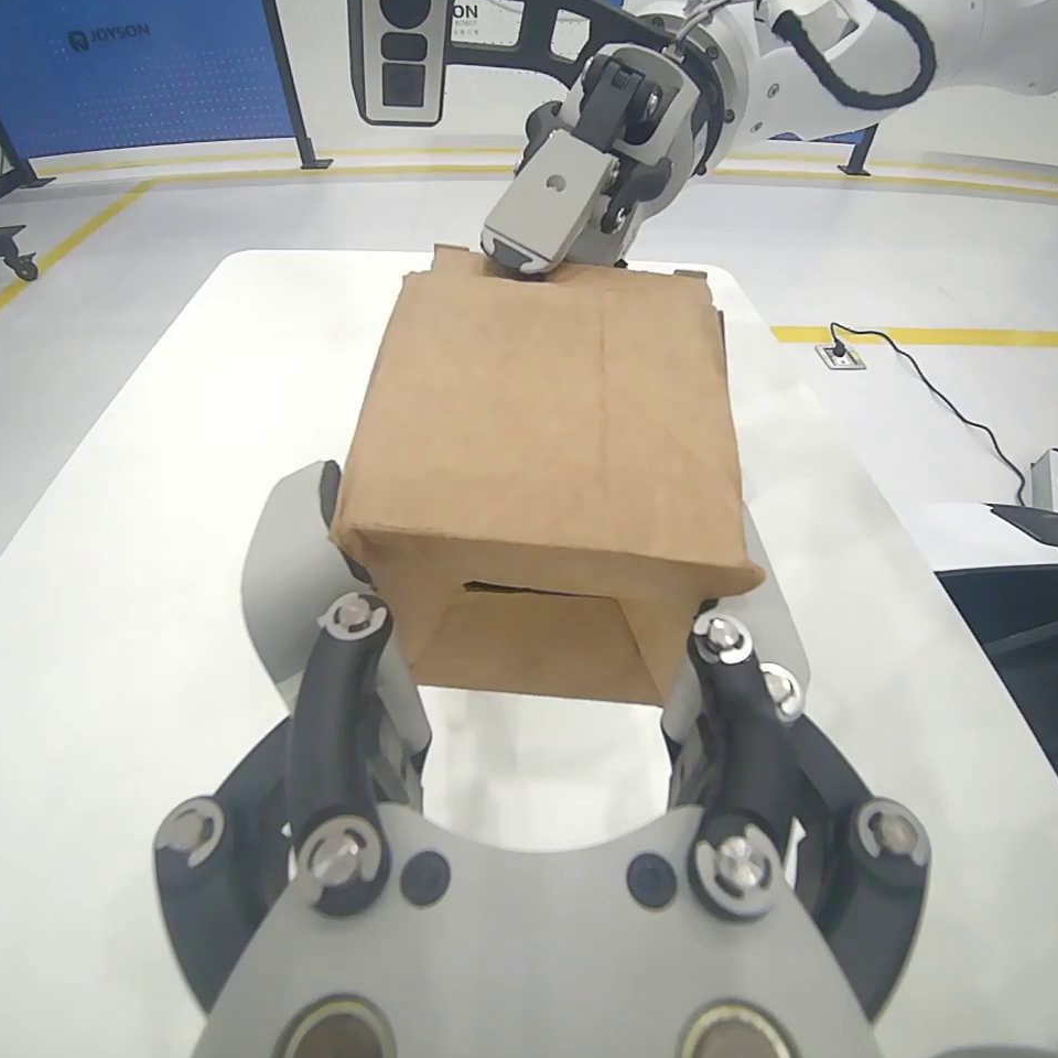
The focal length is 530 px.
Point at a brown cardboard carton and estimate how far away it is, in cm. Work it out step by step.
Location: (543, 475)
Endpoints: (349, 455), (741, 500)
Span in pixels = √((741 - 349)² + (500 - 455)²) = 395 px
Physical span ≈ 7.9 cm
Distance = focal length × physical span / span in pixels = 530 × 7.9 / 395 = 10.6 cm
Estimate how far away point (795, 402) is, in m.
0.461
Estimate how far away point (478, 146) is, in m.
2.694
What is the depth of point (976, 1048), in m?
0.178
